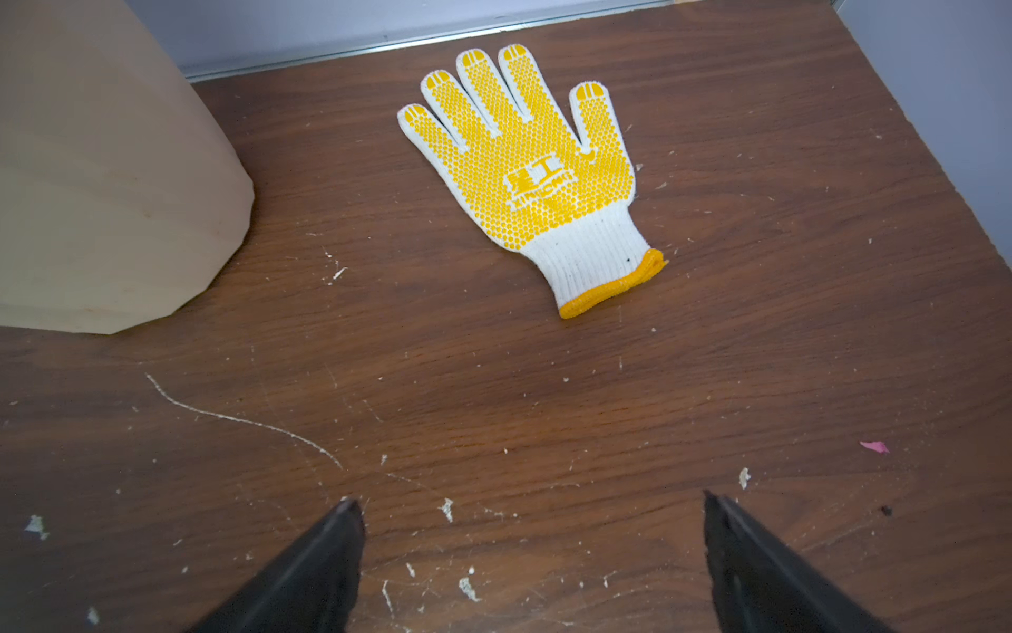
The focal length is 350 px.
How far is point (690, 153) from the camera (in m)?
0.266
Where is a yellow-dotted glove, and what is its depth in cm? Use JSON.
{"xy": [543, 185], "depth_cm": 24.7}
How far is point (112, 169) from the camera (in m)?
0.161
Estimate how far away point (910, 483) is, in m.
0.195
